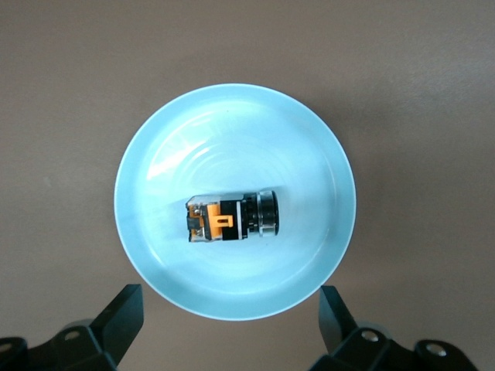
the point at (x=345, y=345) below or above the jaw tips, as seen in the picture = Below.
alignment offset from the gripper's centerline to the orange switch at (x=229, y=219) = Left 0.2in, then up 1.4in.
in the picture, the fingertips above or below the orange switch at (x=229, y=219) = Below.
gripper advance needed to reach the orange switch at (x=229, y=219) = 2.0in.
